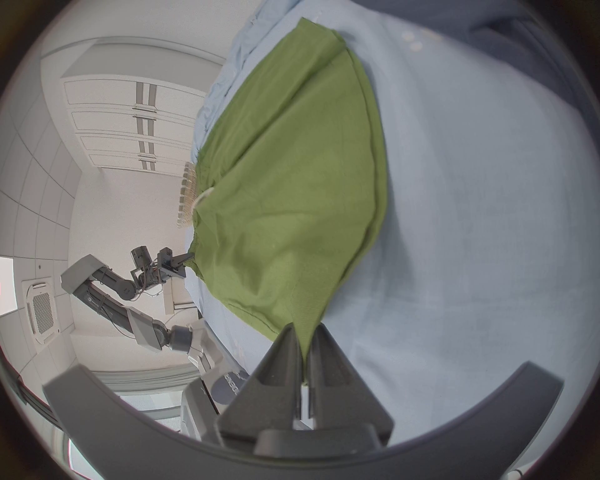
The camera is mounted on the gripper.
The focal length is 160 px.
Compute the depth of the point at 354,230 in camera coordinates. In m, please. about 0.090 meters
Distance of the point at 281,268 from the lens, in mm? about 125 millimeters
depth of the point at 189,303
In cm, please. about 276.6 centimeters
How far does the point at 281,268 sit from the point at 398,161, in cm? about 10.7 centimeters
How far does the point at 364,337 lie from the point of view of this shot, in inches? about 3.4 inches
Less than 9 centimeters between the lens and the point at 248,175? no
